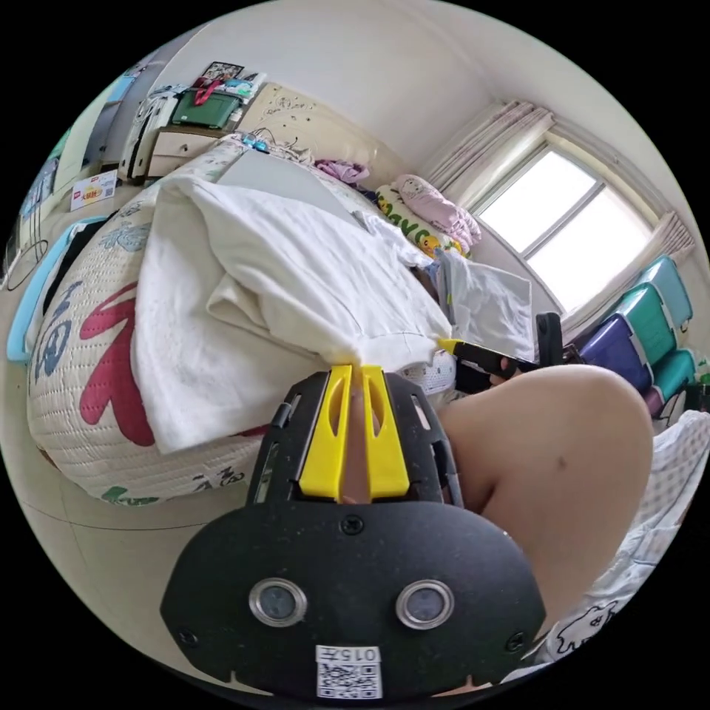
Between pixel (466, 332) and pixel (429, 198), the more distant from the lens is pixel (429, 198).
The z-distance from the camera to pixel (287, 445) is 73 mm.
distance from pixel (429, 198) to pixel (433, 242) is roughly 407 mm
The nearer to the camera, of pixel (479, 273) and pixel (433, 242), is pixel (479, 273).
